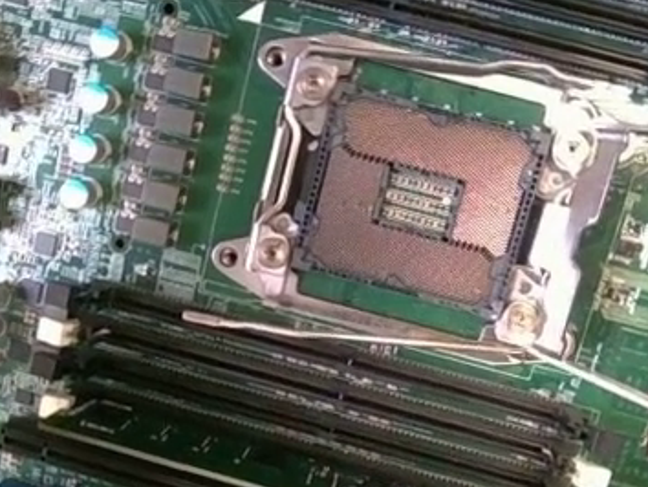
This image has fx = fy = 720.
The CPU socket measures 2.5 inches across.
